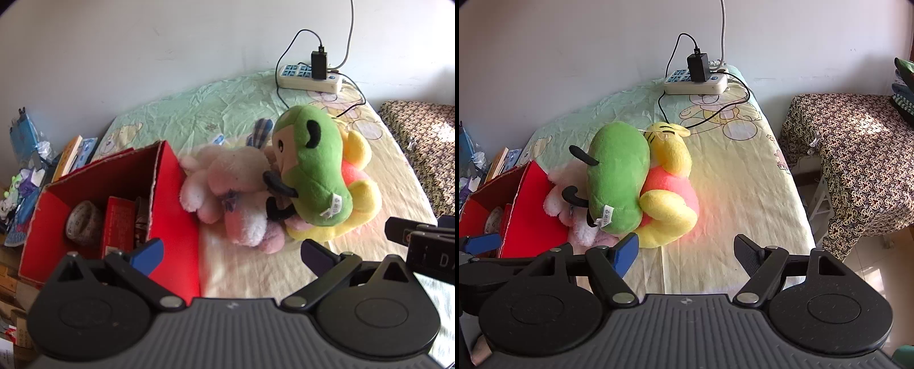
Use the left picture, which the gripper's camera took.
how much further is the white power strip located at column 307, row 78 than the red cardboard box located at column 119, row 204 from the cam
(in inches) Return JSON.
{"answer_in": 6.3}
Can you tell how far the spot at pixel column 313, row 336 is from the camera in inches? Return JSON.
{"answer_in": 1.8}
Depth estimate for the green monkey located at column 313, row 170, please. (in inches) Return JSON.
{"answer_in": 6.8}
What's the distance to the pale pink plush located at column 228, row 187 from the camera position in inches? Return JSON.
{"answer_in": 9.5}
